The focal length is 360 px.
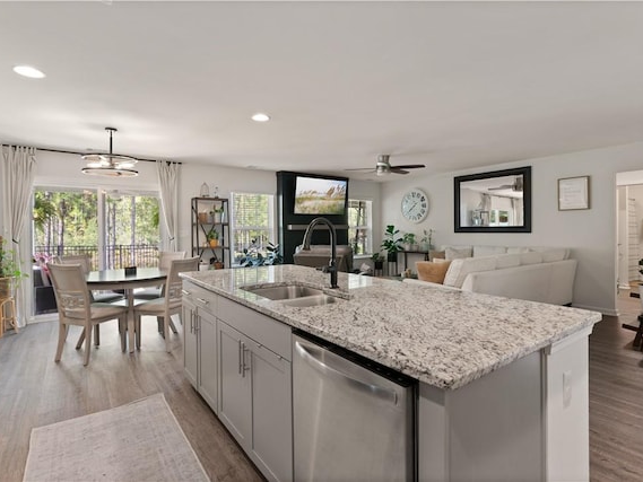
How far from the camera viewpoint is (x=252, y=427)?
183 cm

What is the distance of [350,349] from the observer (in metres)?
1.16

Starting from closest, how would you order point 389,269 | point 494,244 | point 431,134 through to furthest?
point 431,134
point 494,244
point 389,269

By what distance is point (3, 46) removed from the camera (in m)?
2.22

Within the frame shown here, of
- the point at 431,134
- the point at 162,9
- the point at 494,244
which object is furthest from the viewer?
the point at 494,244

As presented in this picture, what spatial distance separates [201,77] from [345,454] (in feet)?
8.51

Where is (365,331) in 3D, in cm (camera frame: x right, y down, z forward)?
(16, 32, 128)

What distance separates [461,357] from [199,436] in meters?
1.84

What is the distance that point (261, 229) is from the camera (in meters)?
6.99

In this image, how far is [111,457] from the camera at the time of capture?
2.02m

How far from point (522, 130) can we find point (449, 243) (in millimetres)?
3185

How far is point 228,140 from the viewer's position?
4.53 metres

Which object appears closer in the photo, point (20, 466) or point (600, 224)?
point (20, 466)

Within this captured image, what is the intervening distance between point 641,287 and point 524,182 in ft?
9.16

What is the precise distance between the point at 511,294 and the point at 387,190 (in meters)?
4.69

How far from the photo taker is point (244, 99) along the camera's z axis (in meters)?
3.13

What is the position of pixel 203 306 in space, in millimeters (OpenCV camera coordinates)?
(-797, 446, 2470)

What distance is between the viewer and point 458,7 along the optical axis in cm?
184

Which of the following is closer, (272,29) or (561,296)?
(272,29)

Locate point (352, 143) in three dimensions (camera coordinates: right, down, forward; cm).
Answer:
(41, -129, 477)

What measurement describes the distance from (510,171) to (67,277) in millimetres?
6295

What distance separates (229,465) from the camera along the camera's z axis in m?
1.91

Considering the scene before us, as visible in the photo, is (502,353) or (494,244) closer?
(502,353)
